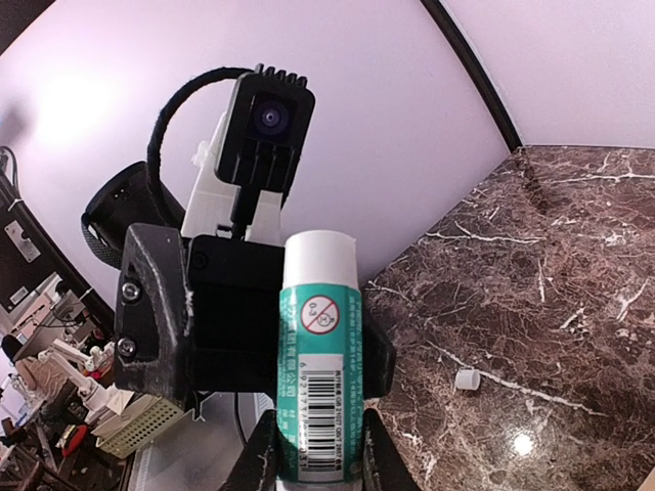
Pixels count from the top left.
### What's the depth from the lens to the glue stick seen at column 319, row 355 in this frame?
Its depth is about 84mm.

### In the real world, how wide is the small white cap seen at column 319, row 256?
My estimate is 20mm.

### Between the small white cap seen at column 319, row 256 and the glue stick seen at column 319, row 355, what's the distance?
27mm

